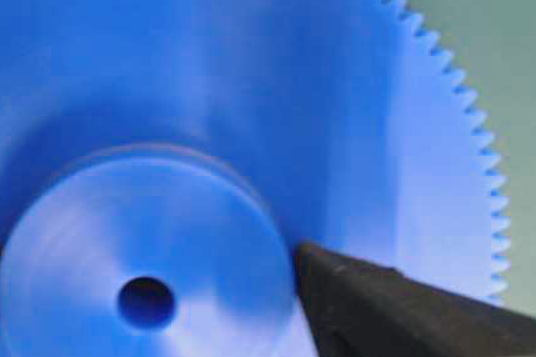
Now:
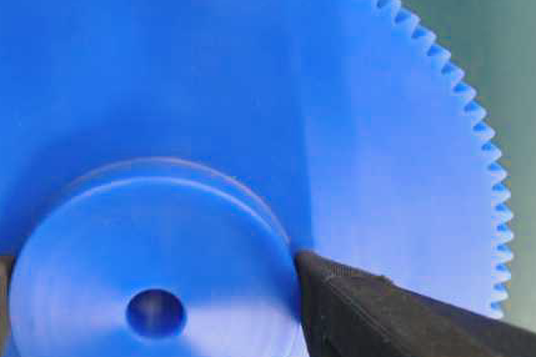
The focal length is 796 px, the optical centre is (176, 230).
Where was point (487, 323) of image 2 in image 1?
on the gripper
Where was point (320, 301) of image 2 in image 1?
on the gripper
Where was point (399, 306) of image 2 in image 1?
on the gripper
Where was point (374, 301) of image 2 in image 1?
on the gripper
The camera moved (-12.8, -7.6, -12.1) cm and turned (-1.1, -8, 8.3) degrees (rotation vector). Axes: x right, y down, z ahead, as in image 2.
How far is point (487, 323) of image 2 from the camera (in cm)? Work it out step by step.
Match in image 1: it moves with the camera, so can't triangulate
Depth by eye ≈ 11.3 cm
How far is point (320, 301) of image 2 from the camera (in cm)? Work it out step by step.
Match in image 1: it moves with the camera, so can't triangulate
Depth by eye ≈ 14.2 cm
